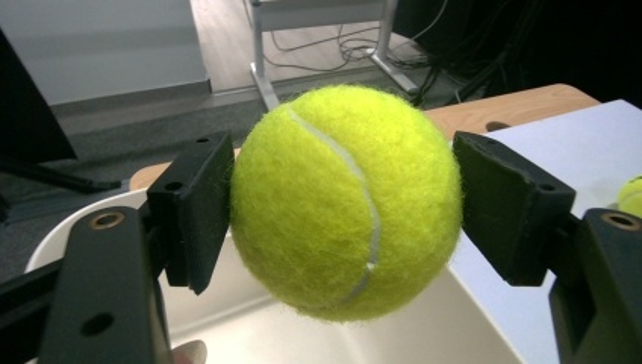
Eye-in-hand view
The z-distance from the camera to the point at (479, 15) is 1.614 metres.
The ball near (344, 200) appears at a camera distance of 0.077 metres.
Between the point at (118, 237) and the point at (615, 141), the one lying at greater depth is the point at (615, 141).
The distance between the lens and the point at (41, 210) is 1.197 metres.
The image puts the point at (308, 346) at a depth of 0.264 metres.
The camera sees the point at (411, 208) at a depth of 0.079 metres.
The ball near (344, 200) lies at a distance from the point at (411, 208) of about 0.016 metres.
